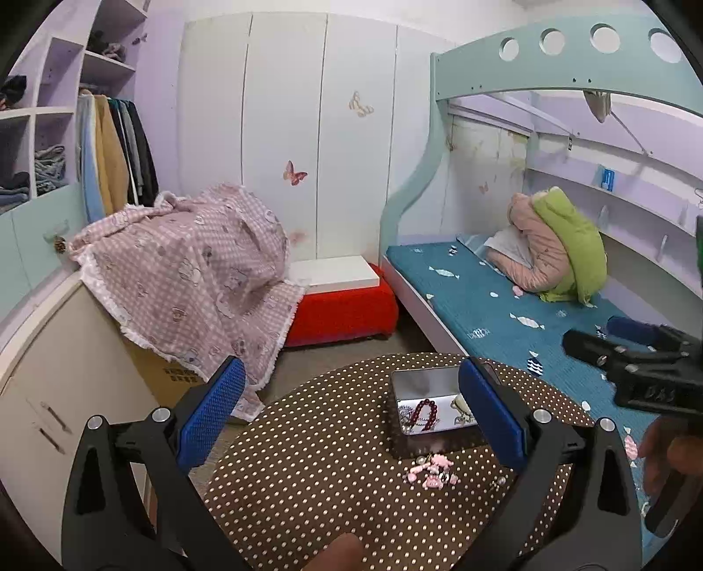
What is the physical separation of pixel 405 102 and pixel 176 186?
1294 mm

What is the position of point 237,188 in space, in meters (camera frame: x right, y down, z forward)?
(-0.541, -0.449, 1.147)

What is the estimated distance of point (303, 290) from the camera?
4.144 ft

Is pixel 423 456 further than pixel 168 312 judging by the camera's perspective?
No

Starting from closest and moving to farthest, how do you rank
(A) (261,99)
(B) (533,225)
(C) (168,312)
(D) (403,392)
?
(D) (403,392) → (C) (168,312) → (A) (261,99) → (B) (533,225)

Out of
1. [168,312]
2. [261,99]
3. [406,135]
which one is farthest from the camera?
[406,135]

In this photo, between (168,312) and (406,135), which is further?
(406,135)

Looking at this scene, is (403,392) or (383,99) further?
(383,99)

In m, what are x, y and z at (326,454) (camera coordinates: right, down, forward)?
(-0.030, 0.207, 0.276)

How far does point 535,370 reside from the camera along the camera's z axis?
72.1 cm

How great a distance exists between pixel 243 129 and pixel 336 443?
4.490ft

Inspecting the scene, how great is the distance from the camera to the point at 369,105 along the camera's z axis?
1.205 m

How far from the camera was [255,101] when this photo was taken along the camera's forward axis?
3.459 feet

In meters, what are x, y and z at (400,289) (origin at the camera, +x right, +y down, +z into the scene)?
(0.253, 0.035, 1.398)

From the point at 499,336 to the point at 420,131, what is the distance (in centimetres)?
116.5

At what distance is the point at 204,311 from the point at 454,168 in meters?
1.544

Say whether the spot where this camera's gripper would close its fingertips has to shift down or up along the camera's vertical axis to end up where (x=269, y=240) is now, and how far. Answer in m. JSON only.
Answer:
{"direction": "up", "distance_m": 0.218}

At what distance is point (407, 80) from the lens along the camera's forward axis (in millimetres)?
1165

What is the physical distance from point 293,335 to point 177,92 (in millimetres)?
1424

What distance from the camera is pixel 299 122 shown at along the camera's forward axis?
1.172 metres

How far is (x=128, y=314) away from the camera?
63.1cm

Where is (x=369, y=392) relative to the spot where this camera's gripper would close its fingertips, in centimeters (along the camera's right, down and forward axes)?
(2.6, 12.4, 23.6)

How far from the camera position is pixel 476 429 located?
248mm

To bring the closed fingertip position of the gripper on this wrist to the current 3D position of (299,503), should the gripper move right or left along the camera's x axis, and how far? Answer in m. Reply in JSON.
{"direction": "left", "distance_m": 0.056}

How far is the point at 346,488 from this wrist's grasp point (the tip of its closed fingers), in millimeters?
221

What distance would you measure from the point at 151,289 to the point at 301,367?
2.832 ft

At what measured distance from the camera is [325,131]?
122.7 centimetres
